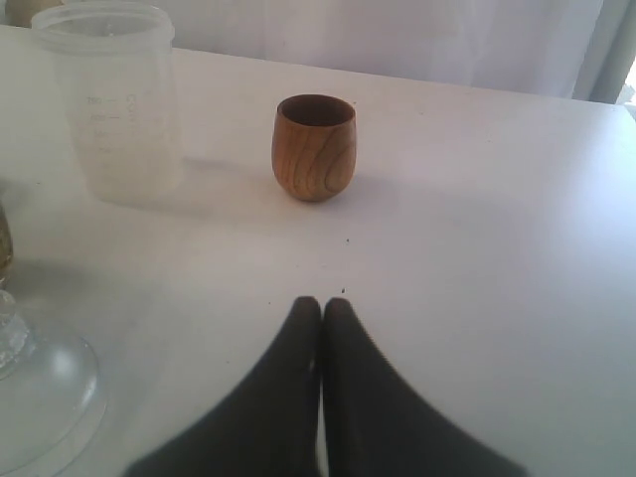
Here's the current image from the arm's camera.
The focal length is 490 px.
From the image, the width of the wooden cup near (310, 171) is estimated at 71 mm.
